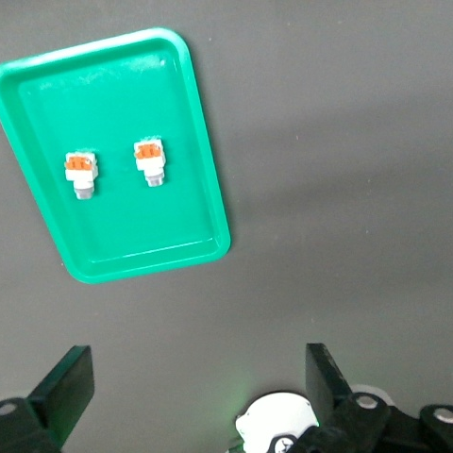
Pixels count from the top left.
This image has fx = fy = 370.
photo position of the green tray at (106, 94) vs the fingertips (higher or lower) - higher
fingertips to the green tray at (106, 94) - 0.44 metres
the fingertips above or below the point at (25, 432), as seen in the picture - above
